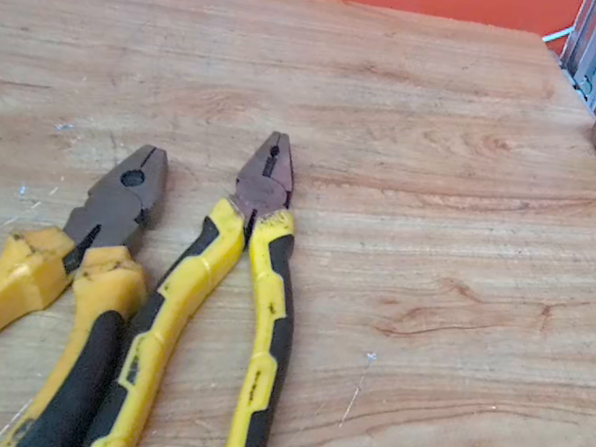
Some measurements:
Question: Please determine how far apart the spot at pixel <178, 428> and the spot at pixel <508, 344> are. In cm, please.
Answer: 13cm

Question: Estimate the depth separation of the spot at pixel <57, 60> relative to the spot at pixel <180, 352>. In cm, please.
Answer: 12cm

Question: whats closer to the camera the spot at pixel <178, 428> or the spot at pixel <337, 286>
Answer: The spot at pixel <178, 428>

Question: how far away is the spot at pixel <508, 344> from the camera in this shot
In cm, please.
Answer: 24cm

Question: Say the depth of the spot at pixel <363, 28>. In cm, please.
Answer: 43cm

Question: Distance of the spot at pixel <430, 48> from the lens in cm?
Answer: 43cm

